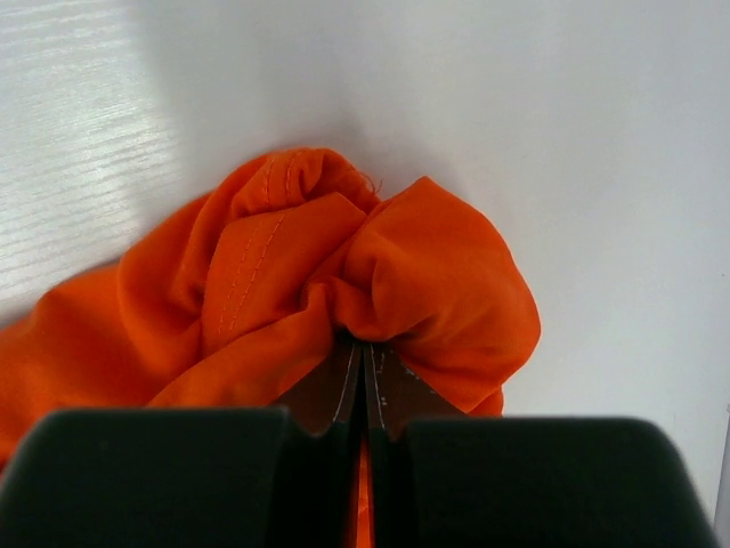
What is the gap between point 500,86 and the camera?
178mm

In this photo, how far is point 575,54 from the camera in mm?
185

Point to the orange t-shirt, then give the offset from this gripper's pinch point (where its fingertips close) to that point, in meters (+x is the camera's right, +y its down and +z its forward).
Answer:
(342, 263), offset (-0.006, -0.023, -0.016)

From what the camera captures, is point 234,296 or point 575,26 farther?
point 575,26

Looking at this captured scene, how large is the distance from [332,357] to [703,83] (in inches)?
9.11

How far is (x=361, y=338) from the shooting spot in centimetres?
12.2

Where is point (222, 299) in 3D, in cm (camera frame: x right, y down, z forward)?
(-4.2, 0.6, 13.2)

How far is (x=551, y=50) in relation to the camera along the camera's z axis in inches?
7.10

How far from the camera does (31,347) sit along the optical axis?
13.1cm

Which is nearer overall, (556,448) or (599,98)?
(556,448)

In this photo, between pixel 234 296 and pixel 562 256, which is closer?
pixel 234 296

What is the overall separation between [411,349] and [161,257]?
8.4 centimetres

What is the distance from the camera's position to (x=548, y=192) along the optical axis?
0.203 meters

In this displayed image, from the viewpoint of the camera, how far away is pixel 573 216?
0.699 feet

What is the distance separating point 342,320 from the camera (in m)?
0.121

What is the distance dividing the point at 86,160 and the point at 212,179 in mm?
38

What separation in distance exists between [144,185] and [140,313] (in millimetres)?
42

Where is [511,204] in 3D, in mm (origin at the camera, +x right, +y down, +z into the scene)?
(65, -34, 198)
